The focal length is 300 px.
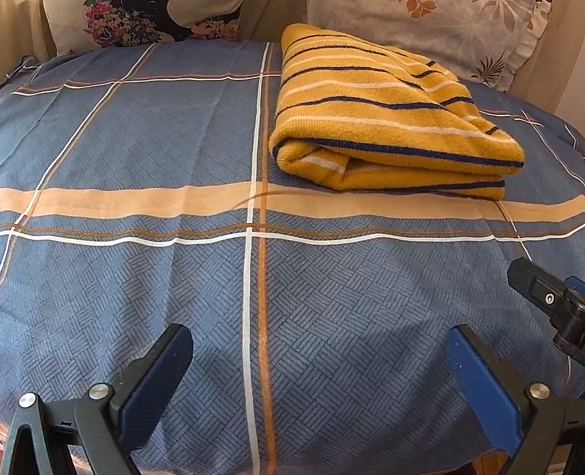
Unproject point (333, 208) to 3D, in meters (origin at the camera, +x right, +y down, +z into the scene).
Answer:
(0.026, -0.019, 0.190)

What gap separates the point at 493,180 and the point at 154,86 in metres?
0.36

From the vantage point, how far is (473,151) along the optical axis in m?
0.19

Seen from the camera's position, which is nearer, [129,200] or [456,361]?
[456,361]

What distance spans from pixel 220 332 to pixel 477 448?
0.15 meters

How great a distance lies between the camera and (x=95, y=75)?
295mm

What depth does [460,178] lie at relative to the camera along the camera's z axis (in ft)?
0.68

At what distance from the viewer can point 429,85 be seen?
23.6 cm

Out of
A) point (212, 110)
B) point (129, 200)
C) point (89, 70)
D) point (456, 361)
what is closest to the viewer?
point (456, 361)

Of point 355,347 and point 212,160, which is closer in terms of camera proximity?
point 355,347

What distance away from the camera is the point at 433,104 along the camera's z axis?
0.19 metres

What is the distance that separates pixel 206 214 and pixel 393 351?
0.12m

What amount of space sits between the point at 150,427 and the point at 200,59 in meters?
0.40

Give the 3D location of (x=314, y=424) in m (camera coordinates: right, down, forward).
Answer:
(0.008, 0.078, 0.107)

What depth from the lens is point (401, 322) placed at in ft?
0.43

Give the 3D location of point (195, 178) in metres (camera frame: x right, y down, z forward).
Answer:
(-0.066, -0.039, 0.192)

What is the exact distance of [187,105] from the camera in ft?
0.84

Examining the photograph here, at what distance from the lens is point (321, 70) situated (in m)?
0.21

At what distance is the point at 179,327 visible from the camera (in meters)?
0.11

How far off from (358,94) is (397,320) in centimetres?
16.0

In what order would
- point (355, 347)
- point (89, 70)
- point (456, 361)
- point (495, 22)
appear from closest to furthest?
point (456, 361) → point (355, 347) → point (89, 70) → point (495, 22)

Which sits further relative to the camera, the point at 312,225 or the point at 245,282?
the point at 312,225

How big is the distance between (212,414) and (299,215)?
120 millimetres
